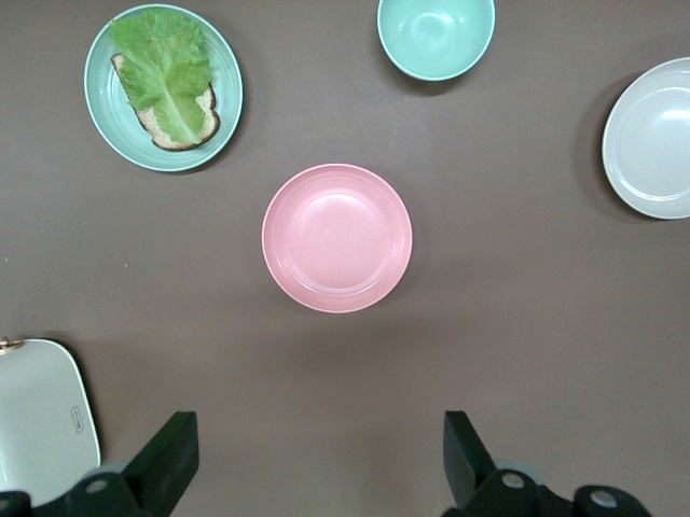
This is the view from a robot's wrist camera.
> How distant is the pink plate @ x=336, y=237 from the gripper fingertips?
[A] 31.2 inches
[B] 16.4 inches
B
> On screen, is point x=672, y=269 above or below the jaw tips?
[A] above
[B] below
A
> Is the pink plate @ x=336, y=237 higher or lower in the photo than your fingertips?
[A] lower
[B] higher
B
